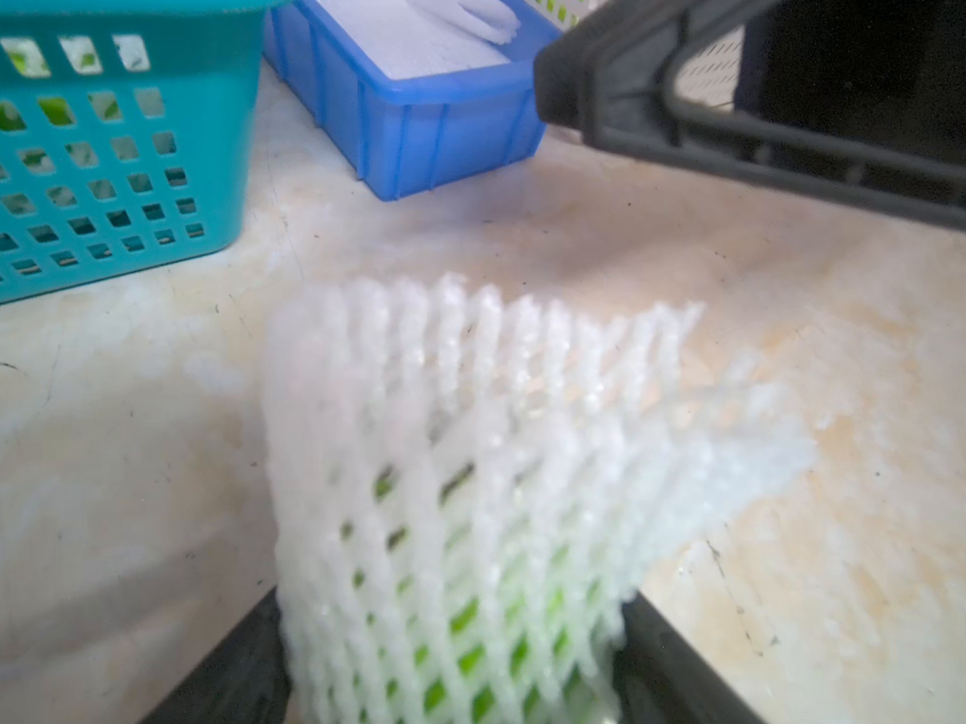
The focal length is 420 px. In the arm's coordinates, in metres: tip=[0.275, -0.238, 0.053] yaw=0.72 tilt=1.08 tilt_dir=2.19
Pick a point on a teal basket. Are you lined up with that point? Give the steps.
Teal basket: at (49, 136)
Spot straight below the gripper: (421, 629)
Error right in the picture ≈ -0.113 m
Error up in the picture ≈ 0.096 m
Picture right, in the arm's axes = (cos(yaw), sin(yaw)) = (cos(0.72), sin(0.72)) = (0.752, 0.659)
Picture up, in the arm's axes = (-sin(yaw), cos(yaw)) = (-0.659, 0.752)
Move = error right × picture right + error up × picture up = -0.113 × (0.752, 0.659) + 0.096 × (-0.659, 0.752) = (-0.148, -0.002) m
Goal = tip + move = (0.275, -0.238) + (-0.148, -0.002) = (0.127, -0.240) m
Length of the move = √((-0.148)² + (-0.002)²) = 0.148 m
Lined up (within 0.02 m)? 0.148 ≥ 0.02, so no
